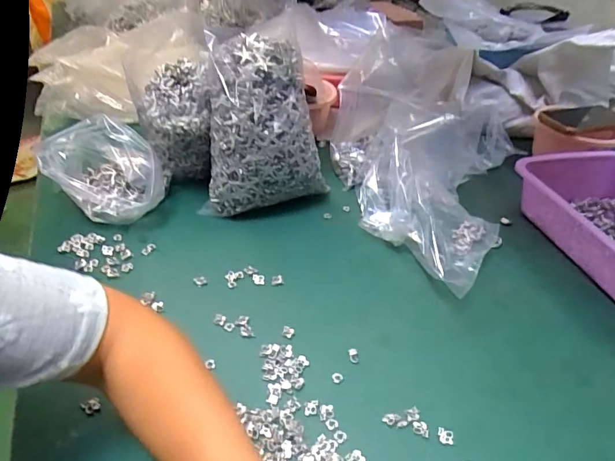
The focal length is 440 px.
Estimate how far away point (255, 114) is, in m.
0.549
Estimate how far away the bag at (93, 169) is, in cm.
60.0
